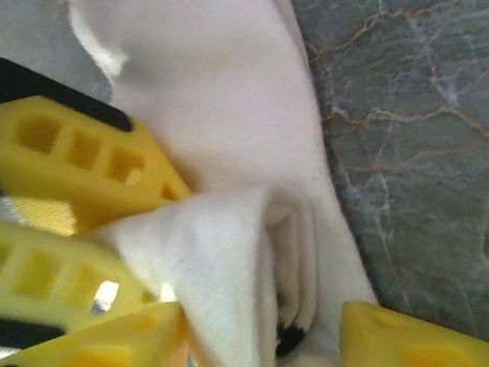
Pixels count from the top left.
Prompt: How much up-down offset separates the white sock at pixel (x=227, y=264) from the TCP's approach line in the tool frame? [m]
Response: up 0.018 metres

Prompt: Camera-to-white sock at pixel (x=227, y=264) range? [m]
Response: 0.084 metres

